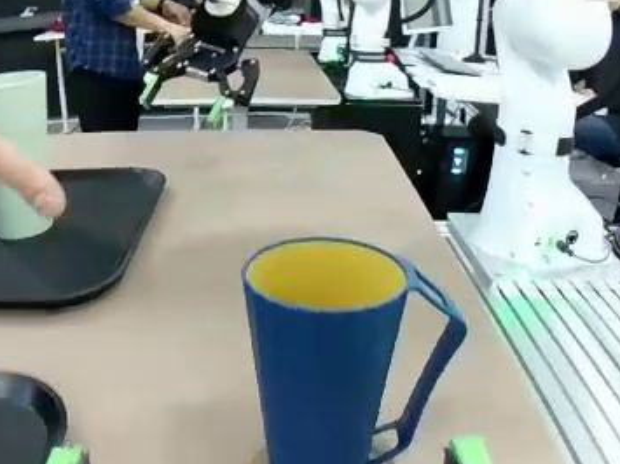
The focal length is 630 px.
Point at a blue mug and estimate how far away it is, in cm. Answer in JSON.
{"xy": [313, 272], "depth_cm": 32.4}
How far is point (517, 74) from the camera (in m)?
0.792
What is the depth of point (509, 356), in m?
0.427
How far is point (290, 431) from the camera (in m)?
0.302
